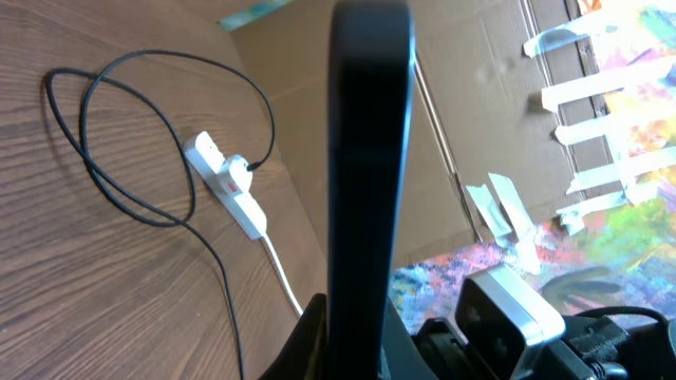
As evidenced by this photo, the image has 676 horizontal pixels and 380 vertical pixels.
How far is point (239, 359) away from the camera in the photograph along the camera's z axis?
45.0 cm

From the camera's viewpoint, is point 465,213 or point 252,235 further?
point 465,213

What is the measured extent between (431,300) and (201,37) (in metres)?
0.93

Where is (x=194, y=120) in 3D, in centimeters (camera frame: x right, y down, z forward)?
(-24.3, -11.8, 57.6)

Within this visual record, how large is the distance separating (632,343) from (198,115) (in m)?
0.61

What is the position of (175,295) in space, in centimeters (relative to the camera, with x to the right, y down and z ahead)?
(-18.4, 11.8, 38.5)

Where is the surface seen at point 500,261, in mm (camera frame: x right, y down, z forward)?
(472, 207, 1001)

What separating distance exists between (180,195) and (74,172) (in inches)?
5.76

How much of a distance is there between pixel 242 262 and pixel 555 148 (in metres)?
0.85

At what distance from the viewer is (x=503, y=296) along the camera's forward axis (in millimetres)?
166

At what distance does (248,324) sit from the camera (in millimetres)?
504

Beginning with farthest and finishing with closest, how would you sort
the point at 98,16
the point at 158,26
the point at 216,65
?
the point at 216,65, the point at 158,26, the point at 98,16

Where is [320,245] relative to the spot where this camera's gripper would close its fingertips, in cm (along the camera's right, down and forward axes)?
(-5.4, 12.9, 93.1)

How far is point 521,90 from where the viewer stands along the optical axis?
2.938 feet

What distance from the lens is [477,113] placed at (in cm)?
91.9

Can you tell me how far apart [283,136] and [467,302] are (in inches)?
33.69

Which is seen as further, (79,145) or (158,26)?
(158,26)

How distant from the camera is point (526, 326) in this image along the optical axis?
0.15 m

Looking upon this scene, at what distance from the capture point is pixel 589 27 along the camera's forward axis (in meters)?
0.85

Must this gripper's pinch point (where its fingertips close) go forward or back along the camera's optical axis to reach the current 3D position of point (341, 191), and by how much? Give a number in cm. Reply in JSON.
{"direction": "back", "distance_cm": 4.6}

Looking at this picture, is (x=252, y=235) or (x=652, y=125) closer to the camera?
(x=252, y=235)

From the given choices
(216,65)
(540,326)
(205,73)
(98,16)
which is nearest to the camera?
(540,326)

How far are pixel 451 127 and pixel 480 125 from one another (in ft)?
0.25

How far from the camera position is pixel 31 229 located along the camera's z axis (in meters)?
0.26

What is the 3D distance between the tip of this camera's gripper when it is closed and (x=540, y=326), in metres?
0.11

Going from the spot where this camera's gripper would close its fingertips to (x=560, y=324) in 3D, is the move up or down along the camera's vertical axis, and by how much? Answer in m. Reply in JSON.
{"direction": "down", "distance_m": 0.026}

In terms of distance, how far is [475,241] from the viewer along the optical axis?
0.99 metres
